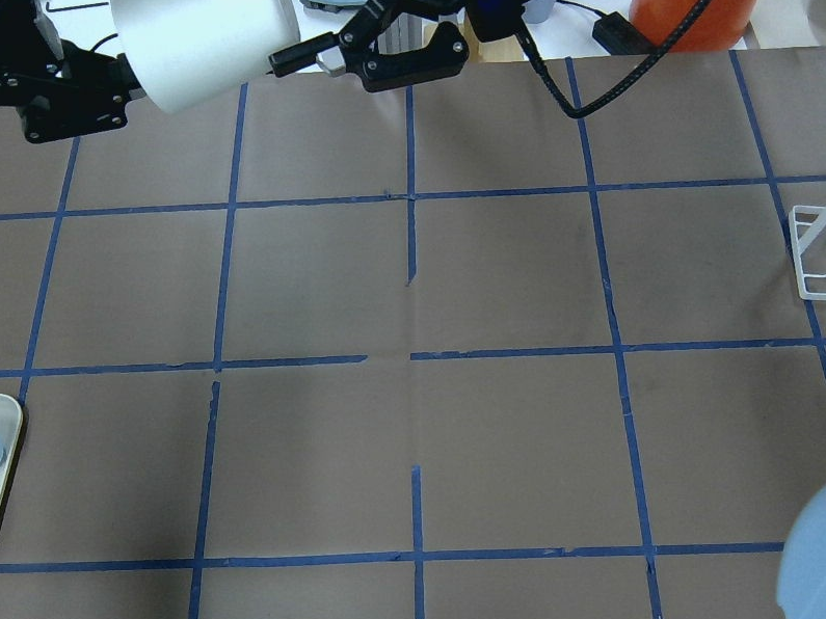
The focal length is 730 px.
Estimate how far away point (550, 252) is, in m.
0.936
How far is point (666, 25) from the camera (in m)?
1.104
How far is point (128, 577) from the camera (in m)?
0.795
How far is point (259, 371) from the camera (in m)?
0.889
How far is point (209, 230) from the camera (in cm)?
98.0
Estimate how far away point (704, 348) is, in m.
0.868
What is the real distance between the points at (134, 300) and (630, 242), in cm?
64.5
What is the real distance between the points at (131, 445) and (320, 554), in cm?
26.6
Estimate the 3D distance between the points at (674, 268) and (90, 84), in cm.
72.4
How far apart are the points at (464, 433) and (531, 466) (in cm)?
8.4
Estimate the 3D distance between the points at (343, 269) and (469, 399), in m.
0.241
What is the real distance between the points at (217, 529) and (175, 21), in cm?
56.6
